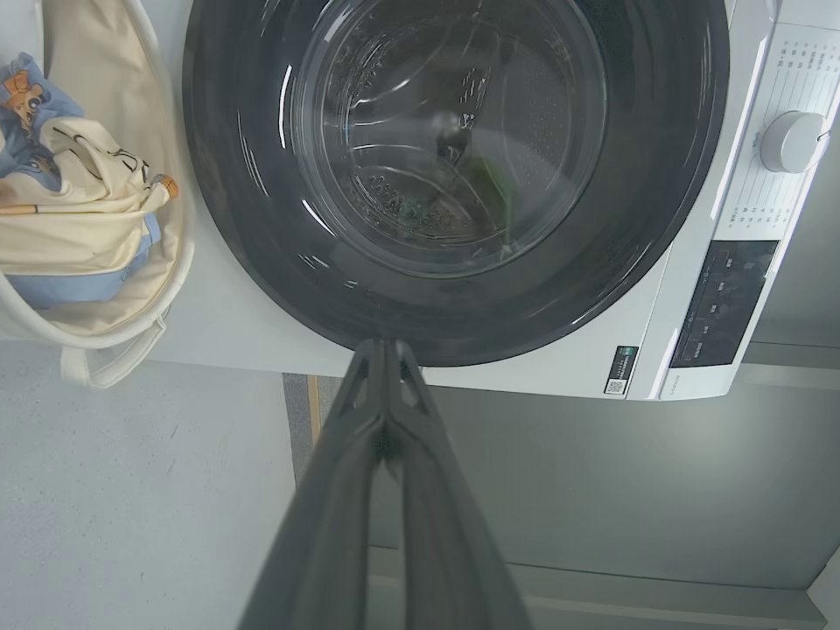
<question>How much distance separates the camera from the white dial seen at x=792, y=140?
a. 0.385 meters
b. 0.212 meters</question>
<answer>a.</answer>
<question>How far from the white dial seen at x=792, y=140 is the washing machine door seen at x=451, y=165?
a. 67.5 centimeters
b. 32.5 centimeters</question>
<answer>b.</answer>
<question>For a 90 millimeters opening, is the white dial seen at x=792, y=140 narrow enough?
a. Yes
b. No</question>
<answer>a.</answer>
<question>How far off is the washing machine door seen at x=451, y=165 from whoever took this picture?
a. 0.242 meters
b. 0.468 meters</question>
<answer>b.</answer>
